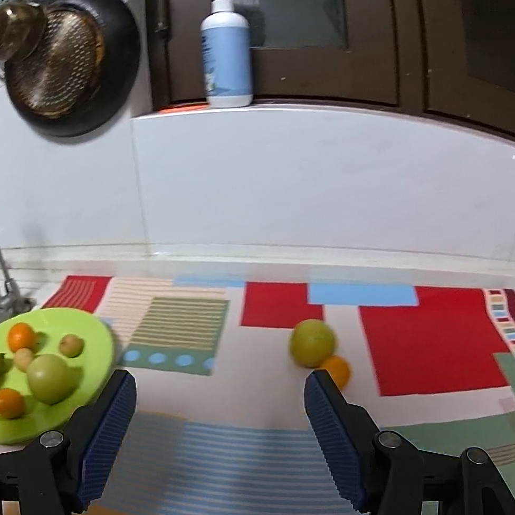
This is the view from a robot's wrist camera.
Carrying the metal tap seen at (11, 301) to the large round yellow-green fruit seen at (313, 339) means a horizontal move to the right in the frame.
toward the metal tap seen at (11, 301), the camera-relative depth direction for the large round yellow-green fruit seen at (313, 339): farther
